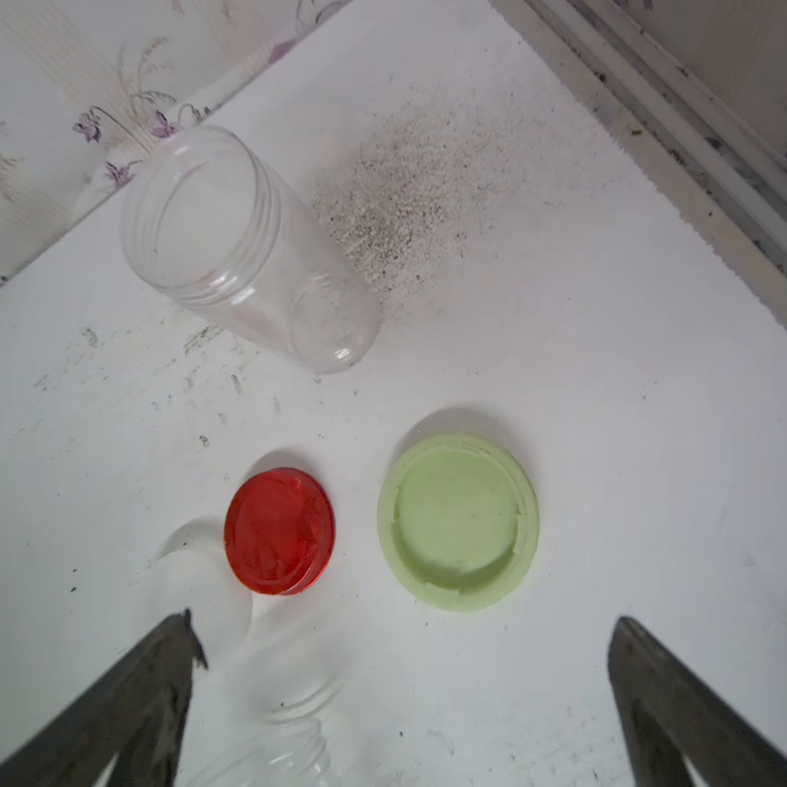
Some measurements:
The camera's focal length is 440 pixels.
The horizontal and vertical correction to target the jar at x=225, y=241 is 6.4 cm left and 6.1 cm up.
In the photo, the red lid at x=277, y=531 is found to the left of the gripper.
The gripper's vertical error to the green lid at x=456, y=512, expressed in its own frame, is 6.4 cm down.
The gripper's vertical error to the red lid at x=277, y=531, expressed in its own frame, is 8.4 cm down.
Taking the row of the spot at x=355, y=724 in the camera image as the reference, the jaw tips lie above it.
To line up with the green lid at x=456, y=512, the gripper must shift right.
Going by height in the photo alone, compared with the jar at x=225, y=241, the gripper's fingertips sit lower.
